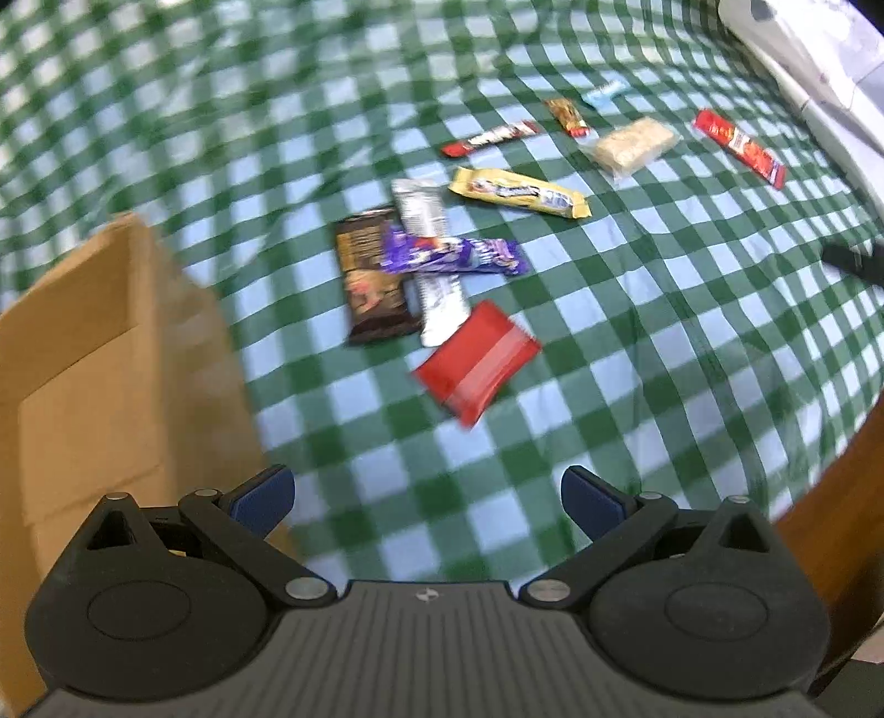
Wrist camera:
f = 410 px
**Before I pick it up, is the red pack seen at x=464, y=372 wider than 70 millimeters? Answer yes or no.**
No.

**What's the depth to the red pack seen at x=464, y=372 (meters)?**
0.275 meters.

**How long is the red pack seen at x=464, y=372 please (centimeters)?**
7.6 centimeters.

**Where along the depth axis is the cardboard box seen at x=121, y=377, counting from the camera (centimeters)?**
27.4 centimeters.

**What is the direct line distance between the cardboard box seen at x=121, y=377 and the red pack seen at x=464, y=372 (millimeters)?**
282 millimeters.

